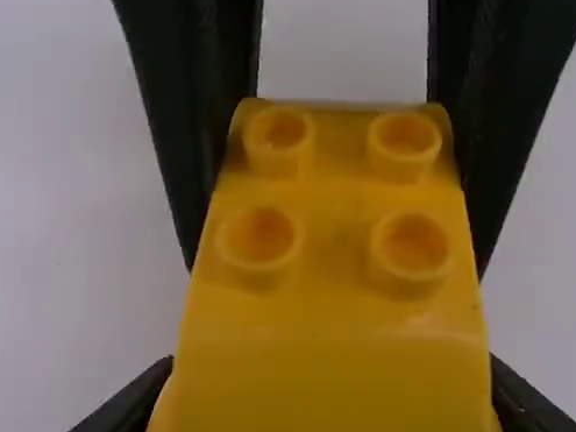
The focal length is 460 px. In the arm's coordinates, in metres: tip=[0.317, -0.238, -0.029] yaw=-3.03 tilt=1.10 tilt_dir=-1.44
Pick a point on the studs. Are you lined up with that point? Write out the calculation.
Studs: pixel (407, 248)
Going straight down, the gripper lands at: (324, 378)
Offset right in the image: about 0.012 m
Offset up in the image: about 0.001 m
Image right, in the arm's axes = (cos(yaw), sin(yaw)) = (cos(-3.03), sin(-3.03)) = (-0.994, -0.111)
Image up, in the arm's axes = (-sin(yaw), cos(yaw)) = (0.111, -0.994)
Move = offset right * image right + offset up * image up = 0.012 * (-0.994, -0.111) + 0.001 * (0.111, -0.994) = (-0.012, -0.002) m
New position = tip + move = (0.317, -0.238) + (-0.012, -0.002) = (0.305, -0.240) m
Length of the move = sqrt((-0.012)^2 + (-0.002)^2) = 0.012 m
Lined up (within 0.02 m)? 0.012 < 0.02, so yes
